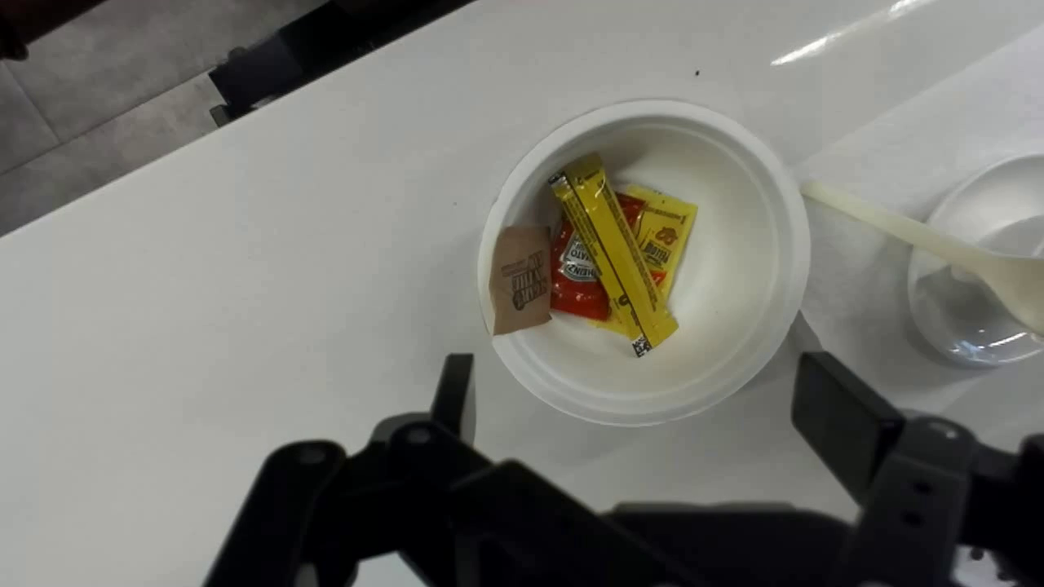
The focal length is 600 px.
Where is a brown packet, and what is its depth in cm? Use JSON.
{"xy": [519, 282], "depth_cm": 28.0}
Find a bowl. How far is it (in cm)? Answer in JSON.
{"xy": [737, 268], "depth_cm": 31.0}
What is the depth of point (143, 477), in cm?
34.8
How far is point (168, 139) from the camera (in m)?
1.19
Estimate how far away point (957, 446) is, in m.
0.11
